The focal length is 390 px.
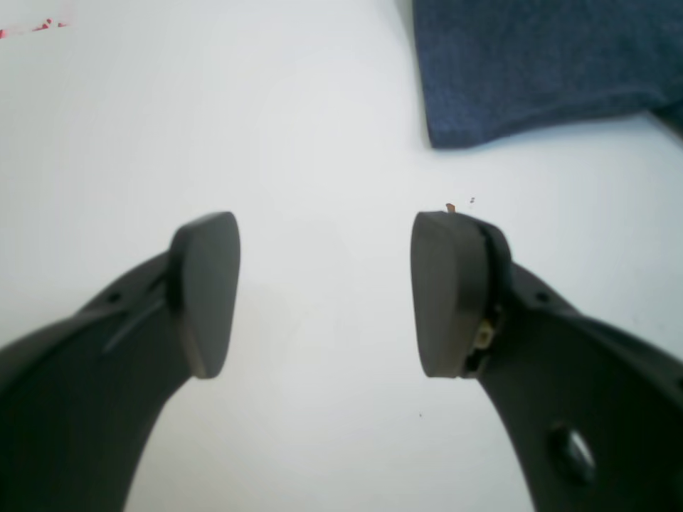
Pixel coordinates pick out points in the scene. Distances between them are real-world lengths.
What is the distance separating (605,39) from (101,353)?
0.227 m

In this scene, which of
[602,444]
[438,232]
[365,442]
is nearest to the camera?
[602,444]

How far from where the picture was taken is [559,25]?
0.185m

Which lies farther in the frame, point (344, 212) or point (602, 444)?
point (344, 212)

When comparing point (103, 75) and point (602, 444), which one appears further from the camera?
point (103, 75)

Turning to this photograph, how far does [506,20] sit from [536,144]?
6.6 cm

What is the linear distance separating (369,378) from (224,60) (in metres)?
0.194

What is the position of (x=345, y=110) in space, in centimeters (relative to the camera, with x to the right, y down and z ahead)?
(0.2, -7.6, 20.2)

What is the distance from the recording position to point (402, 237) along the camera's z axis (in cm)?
17.9

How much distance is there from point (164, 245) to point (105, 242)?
0.035 metres

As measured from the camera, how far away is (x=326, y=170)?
0.637 feet

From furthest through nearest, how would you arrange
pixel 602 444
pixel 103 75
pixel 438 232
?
pixel 103 75 > pixel 438 232 > pixel 602 444

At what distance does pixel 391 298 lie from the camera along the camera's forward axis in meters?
0.172

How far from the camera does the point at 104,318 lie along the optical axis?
0.215ft

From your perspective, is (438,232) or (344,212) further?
(344,212)

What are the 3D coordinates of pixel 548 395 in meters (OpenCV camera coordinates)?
(0.039, 0.026, 0.073)

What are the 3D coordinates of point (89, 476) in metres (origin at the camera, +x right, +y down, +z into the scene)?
(-0.042, 0.036, 0.062)

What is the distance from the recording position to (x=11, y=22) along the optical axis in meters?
0.264

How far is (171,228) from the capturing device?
0.198 metres

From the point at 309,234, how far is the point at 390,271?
0.042m

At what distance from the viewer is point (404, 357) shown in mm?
164

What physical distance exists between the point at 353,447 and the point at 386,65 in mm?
187

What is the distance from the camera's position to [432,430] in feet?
0.506
